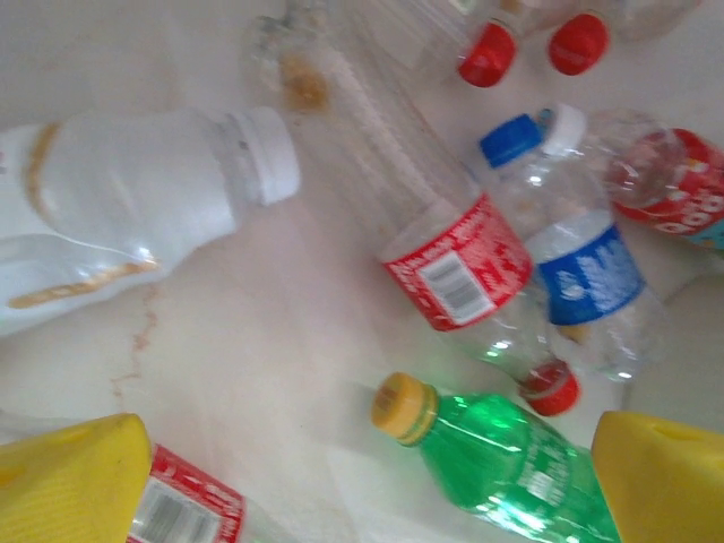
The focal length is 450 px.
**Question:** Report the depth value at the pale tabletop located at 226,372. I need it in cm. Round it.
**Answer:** 22 centimeters

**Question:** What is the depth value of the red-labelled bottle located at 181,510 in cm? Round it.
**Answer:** 16 centimeters

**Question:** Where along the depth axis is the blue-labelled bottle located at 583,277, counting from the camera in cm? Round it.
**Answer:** 23 centimeters

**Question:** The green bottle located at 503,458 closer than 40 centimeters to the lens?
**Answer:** Yes

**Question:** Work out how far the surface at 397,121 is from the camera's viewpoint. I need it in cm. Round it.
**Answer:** 20 centimeters

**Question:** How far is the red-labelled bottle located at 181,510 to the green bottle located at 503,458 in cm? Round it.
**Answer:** 14 centimeters

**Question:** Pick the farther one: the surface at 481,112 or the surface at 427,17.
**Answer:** The surface at 481,112

